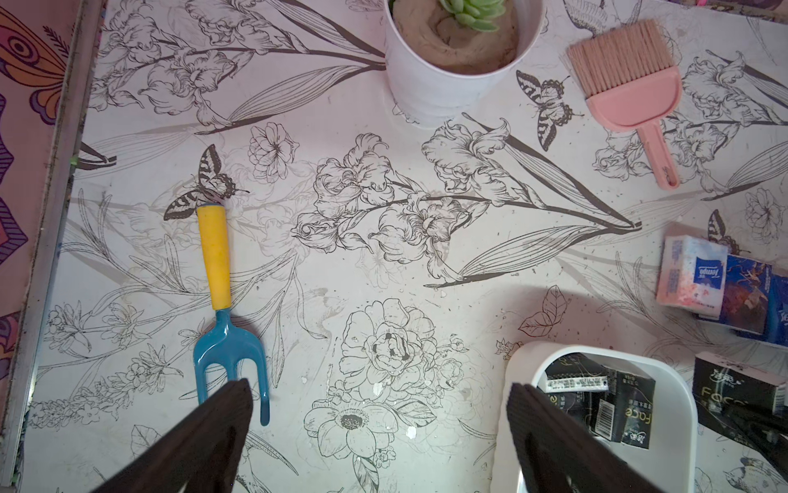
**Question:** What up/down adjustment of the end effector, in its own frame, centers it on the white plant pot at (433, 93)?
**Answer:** up by 9 cm

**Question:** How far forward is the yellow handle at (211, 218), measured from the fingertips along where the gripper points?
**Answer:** 20 cm

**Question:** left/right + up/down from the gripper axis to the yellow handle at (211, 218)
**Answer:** left by 18 cm, then down by 2 cm

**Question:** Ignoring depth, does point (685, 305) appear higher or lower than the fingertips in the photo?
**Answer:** higher

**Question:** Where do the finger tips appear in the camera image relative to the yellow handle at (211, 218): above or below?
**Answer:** below

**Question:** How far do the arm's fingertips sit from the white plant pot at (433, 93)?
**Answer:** 23 cm

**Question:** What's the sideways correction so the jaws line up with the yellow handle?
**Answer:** left by 18 cm

